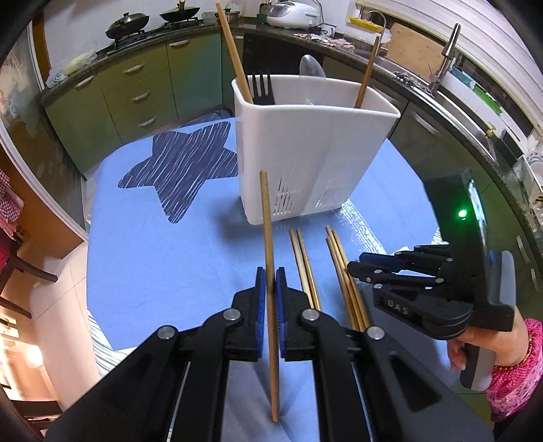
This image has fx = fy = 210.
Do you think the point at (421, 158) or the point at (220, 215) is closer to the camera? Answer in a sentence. Checking the point at (421, 158) against the point at (220, 215), the one with less depth is the point at (220, 215).
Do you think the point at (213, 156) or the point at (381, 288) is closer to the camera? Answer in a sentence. Checking the point at (213, 156) against the point at (381, 288), the one with less depth is the point at (381, 288).
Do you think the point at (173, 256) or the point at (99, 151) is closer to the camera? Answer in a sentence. Checking the point at (173, 256) against the point at (99, 151), the one with less depth is the point at (173, 256).
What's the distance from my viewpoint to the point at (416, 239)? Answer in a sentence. The estimated depth of the point at (416, 239) from the camera is 0.266 m.
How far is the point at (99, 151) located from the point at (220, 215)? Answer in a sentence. The point at (99, 151) and the point at (220, 215) sit about 1.498 m from each other.
